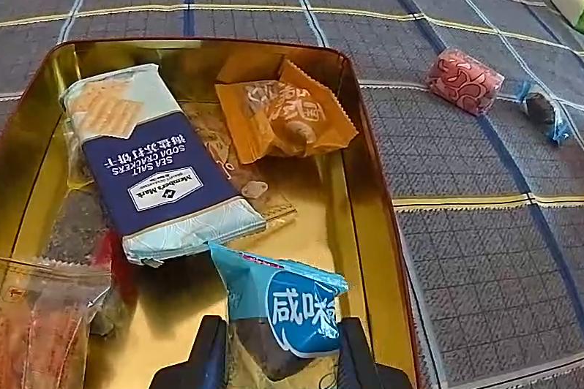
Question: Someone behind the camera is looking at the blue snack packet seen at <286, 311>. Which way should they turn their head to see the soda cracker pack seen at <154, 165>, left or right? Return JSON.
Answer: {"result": "left"}

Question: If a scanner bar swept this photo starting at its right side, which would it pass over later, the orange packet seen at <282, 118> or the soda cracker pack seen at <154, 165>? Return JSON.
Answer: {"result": "the soda cracker pack"}

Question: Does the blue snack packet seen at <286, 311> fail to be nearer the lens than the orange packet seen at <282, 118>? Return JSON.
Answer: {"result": "no"}

